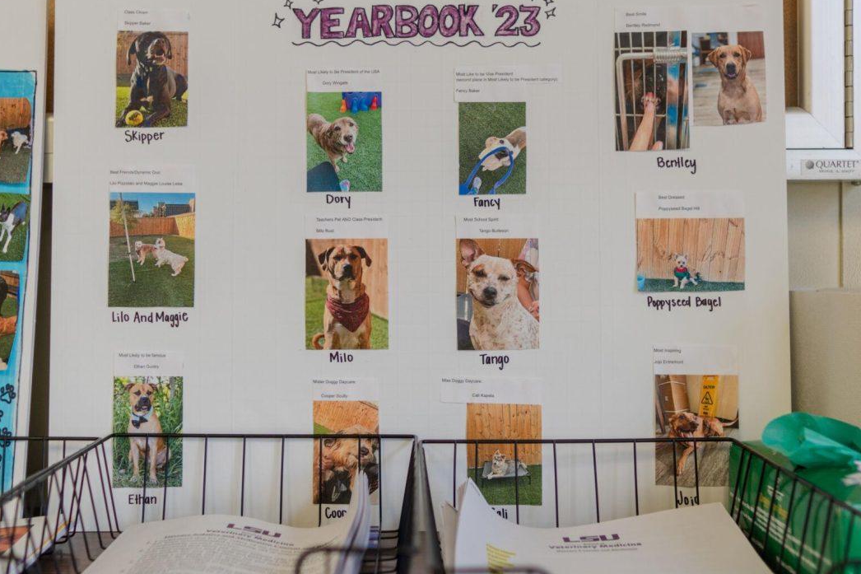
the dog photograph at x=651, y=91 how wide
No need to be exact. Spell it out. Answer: seven centimetres
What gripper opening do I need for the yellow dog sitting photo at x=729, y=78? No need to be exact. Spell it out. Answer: seven centimetres
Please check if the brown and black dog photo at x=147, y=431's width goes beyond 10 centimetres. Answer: no
